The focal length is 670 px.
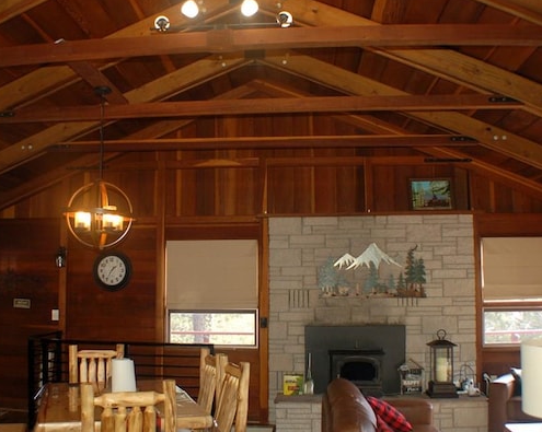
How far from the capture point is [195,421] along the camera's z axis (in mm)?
4096

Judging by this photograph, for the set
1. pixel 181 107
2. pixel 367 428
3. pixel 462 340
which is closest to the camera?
pixel 367 428

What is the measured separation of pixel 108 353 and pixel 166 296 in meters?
2.65

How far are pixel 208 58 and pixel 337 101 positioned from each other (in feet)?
5.60

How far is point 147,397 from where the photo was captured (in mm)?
3194

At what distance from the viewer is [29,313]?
29.1 feet

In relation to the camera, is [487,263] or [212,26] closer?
[212,26]

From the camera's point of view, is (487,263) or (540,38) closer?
(540,38)

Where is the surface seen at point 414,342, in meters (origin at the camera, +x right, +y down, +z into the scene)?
(1.73, 1.53, 8.12)

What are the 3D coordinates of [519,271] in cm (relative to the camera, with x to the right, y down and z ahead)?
(304, 68, 828)

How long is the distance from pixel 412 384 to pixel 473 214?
2185 millimetres

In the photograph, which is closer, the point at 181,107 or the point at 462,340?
the point at 181,107

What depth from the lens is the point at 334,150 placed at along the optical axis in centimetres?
857

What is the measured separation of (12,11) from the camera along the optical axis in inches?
192

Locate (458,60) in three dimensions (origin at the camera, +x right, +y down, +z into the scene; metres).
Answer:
(1.61, -1.34, 5.84)

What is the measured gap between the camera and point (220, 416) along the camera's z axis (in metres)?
4.39

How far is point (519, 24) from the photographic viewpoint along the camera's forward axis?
195 inches

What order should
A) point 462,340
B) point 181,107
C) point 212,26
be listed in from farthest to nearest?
point 462,340 > point 181,107 > point 212,26

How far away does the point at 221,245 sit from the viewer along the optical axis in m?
8.52

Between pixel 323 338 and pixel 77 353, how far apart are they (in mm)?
3276

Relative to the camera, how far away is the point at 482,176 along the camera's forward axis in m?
8.41

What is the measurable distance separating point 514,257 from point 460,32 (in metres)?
4.32

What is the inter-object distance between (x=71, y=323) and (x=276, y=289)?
2.72 m
